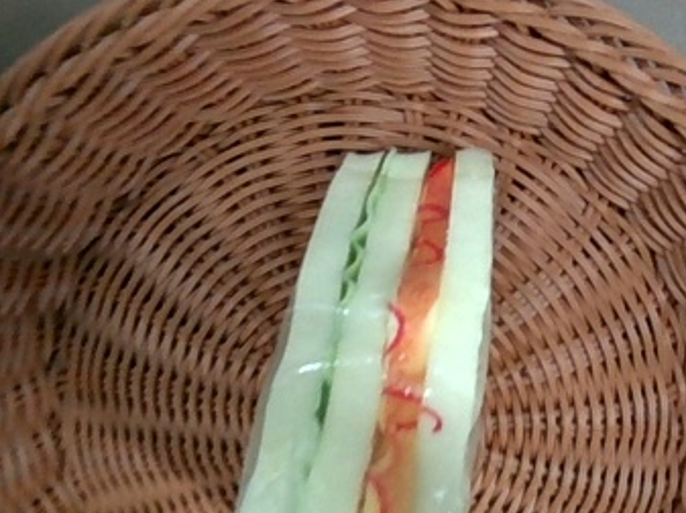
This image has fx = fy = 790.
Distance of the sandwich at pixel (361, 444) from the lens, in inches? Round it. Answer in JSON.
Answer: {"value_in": 7}
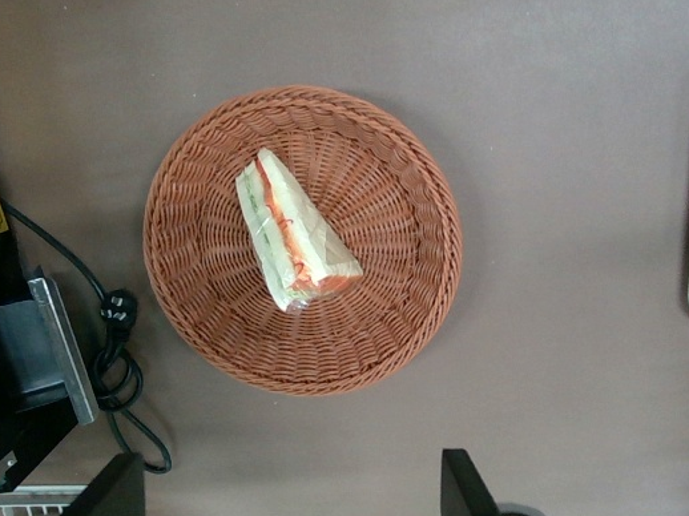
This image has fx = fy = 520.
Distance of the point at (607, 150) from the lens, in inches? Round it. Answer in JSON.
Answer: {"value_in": 19}
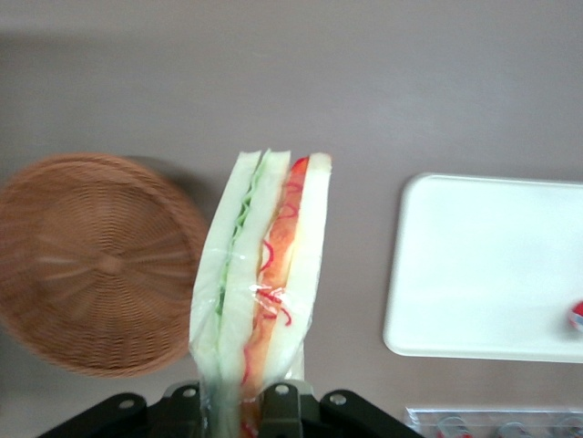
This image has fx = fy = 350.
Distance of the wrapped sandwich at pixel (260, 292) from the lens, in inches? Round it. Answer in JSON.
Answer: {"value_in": 5}
